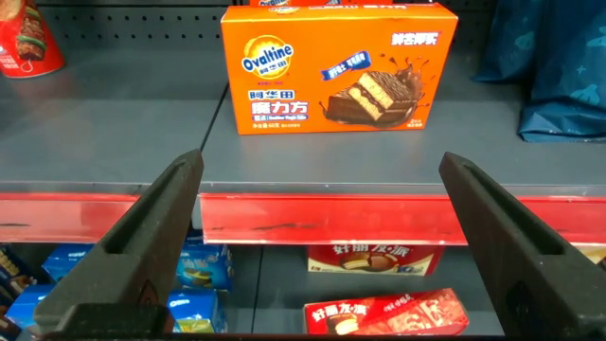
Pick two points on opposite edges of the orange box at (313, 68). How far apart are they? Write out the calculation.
True span ≈ 21.1 cm
Edges: (228, 70), (442, 66)
Apparent span = √((442 - 228)² + (70 - 66)²) = 214 px
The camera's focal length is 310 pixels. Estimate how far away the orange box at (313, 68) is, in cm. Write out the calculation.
Distance from the camera = focal length · true span / apparent span = 310 · 21.1 / 214 = 30.6 cm
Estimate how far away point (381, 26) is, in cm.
27.9
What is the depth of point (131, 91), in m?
0.37
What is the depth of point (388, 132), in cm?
32.4
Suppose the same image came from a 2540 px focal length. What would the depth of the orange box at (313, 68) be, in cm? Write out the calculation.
Distance from the camera = focal length · true span / apparent span = 2540 · 21.1 / 214 = 250.4 cm
